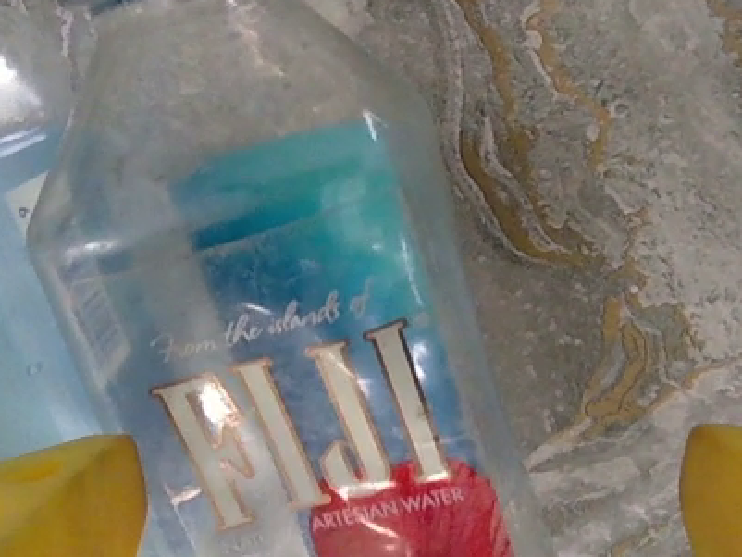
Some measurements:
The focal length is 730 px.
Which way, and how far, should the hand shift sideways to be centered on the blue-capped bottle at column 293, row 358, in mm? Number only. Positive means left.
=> +15
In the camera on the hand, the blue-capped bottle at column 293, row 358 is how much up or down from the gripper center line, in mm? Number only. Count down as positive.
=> -17
